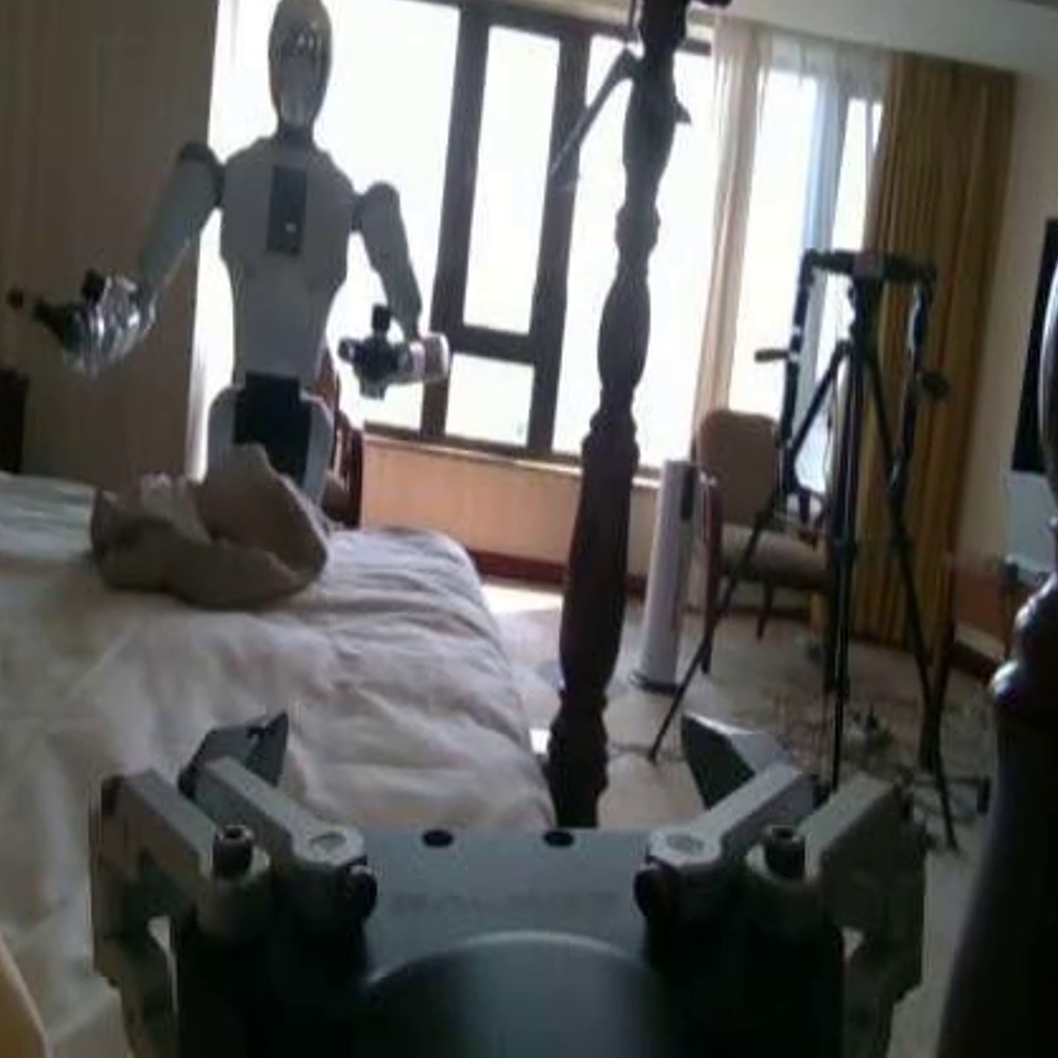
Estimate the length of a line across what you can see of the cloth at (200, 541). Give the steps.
True span: about 30.0 cm
Edges: (103, 574), (309, 505)
Span in the image = sqrt((309 - 103)^2 + (574 - 505)^2) = 217 px
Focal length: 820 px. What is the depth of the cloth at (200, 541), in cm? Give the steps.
Distance = focal length * true span / span in the image = 820 * 30.0 / 217 = 113.4 cm
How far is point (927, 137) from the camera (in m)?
4.322
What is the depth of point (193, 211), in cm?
181.2
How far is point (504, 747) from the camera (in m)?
0.791
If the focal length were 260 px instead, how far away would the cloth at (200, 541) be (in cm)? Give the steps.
Distance = focal length * true span / span in the image = 260 * 30.0 / 217 = 35.9 cm
